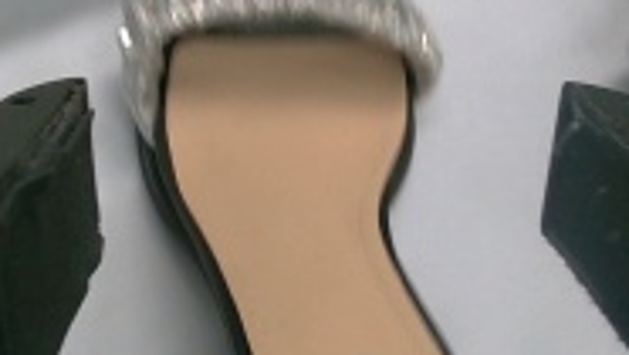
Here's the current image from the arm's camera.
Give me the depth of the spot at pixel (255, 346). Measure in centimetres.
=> approx. 15.4 cm
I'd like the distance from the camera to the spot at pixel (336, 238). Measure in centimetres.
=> approx. 18.4 cm
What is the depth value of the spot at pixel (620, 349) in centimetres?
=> approx. 23.4 cm
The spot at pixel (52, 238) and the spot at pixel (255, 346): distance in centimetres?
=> approx. 7.7 cm
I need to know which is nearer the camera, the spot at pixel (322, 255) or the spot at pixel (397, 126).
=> the spot at pixel (322, 255)
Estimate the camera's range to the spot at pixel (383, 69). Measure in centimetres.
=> approx. 23.2 cm
